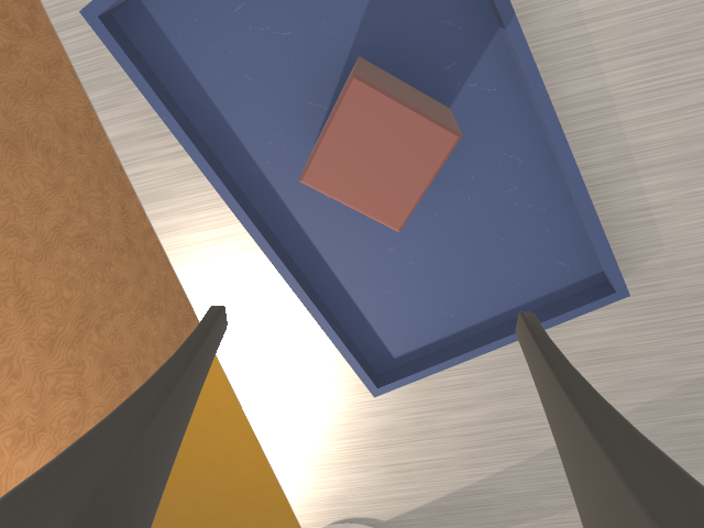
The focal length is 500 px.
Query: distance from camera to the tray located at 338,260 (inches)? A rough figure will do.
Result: Roughly 12 in from the viewpoint.
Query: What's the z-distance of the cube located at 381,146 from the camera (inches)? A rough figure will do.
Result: Close to 9 in.
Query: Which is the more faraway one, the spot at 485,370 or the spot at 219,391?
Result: It would be the spot at 219,391.
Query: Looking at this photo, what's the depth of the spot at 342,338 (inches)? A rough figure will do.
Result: Depth: 13 in.
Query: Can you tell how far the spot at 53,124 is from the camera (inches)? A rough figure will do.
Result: The spot at 53,124 sits about 30 in away.
